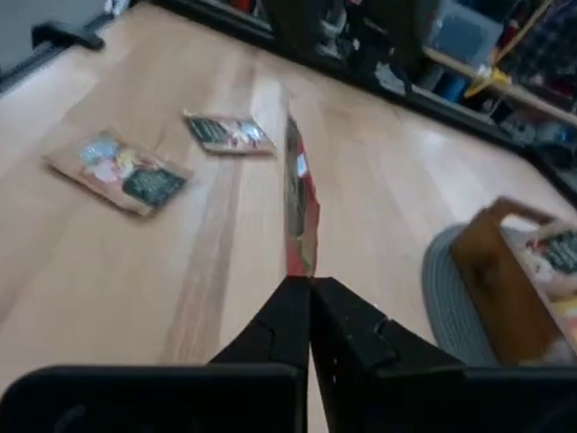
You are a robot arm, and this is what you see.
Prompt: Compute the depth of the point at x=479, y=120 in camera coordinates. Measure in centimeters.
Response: 75.1 cm.

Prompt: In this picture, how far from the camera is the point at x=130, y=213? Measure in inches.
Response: 9.4 in.

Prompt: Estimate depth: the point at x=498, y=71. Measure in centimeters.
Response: 204.2 cm.

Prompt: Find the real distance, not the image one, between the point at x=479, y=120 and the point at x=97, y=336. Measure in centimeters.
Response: 76.6 cm.

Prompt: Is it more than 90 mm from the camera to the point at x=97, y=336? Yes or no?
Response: Yes.

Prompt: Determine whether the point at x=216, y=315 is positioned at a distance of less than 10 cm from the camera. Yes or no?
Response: No.

